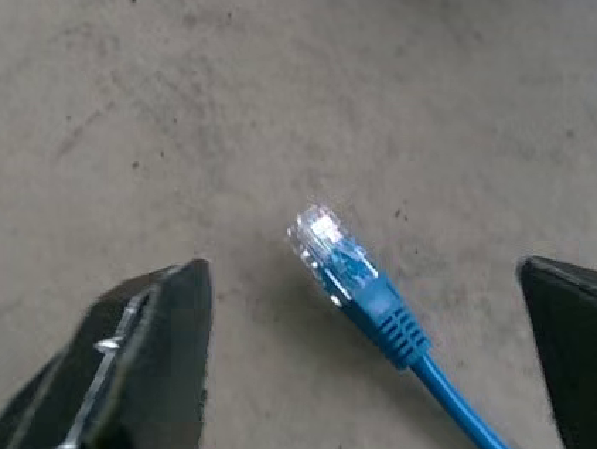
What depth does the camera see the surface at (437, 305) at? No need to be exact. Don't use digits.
Five inches
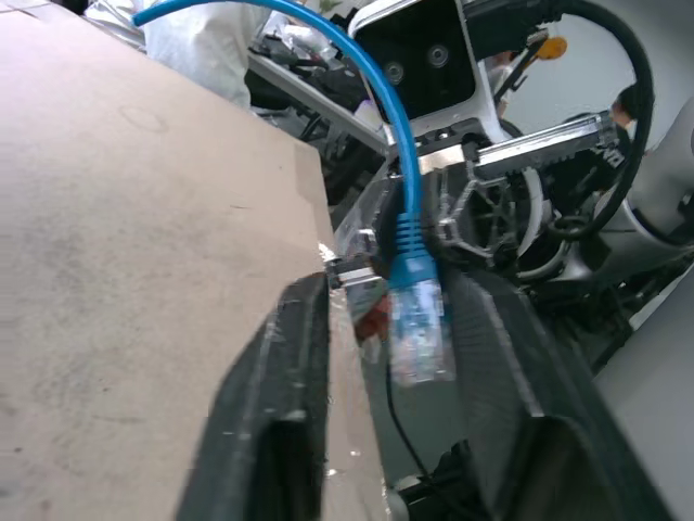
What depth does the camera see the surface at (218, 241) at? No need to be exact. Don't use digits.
Fourteen inches
